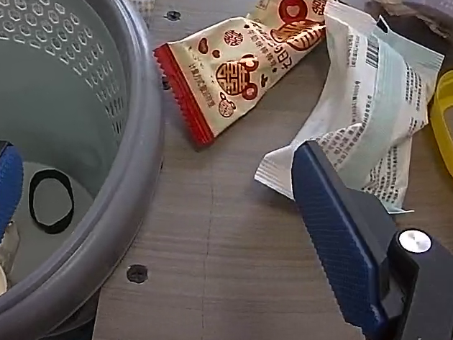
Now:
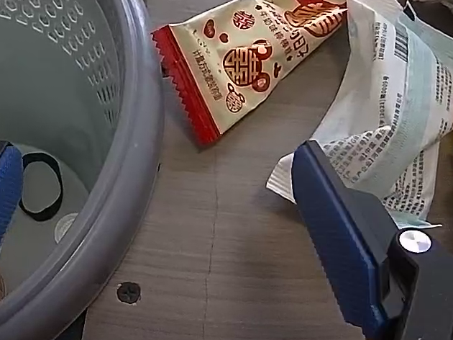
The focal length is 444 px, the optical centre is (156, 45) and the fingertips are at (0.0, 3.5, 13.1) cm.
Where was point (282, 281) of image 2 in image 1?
[274, 262]
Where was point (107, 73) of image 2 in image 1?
[115, 88]
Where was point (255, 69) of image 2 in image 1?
[244, 80]
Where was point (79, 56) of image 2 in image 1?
[88, 75]
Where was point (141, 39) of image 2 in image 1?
[144, 56]
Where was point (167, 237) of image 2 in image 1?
[169, 225]
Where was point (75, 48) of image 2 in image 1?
[84, 68]
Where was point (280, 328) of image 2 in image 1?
[274, 303]
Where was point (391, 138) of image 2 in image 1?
[362, 134]
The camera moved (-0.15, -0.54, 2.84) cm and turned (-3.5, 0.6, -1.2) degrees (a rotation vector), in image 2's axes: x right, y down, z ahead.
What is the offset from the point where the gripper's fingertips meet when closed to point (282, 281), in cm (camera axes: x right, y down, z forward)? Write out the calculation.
In image 1: (274, 262)
Lens distortion: too large to triangulate
Depth ≈ 14.1 cm
Right of the camera ≈ 4.6 cm
Down from the camera ≈ 8.6 cm
Offset = (right, down, depth) − fingertips = (4.6, 8.6, 14.1) − (0.0, 3.5, 13.1) = (4.6, 5.1, 1.0) cm
Is that point where the fingertips would close? no
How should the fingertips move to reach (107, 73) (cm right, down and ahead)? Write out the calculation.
In image 1: (115, 88)
Lens distortion: small
With the camera's turn undone = (115, 88) rotated by (3.5, -0.6, 1.2) degrees = (110, 60)
Parallax in y = 60 − 73 = -13 px
Pixels from centre = 60 − 45 = 15 px
Depth = (focal length × move down − pixels from centre × move ahead) ÷ parallax = (444 × (-0.54) − 15 × 2.84) ÷ (-13) = (-239.76 − 42.6) ÷ (-13) = -282.36 ÷ (-13) = 21.7 cm
Right of the camera = (x − centre x) × depth ÷ focal length = (107 − 156) × 21.7 ÷ 444 = -2.4 cm
Down from the camera = (y − centre y) × depth ÷ focal length = (73 − 45) × 21.7 ÷ 444 = 1.4 cm
Offset = (right, down, depth) − fingertips = (-2.4, 1.4, 21.7) − (0.0, 3.5, 13.1) = (-2.4, -2.1, 8.6) cm
Is that point where the fingertips would close? no
